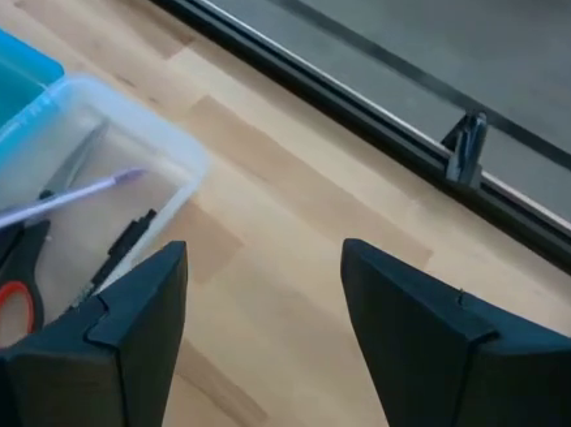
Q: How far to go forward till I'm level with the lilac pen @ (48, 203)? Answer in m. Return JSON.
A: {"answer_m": 0.172}
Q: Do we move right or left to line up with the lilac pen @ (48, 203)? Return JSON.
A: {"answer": "left"}
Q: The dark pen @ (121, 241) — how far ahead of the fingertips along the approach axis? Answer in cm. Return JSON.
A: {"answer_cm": 16.2}
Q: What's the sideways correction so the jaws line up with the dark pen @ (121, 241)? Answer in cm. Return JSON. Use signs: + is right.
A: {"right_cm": -8.7}
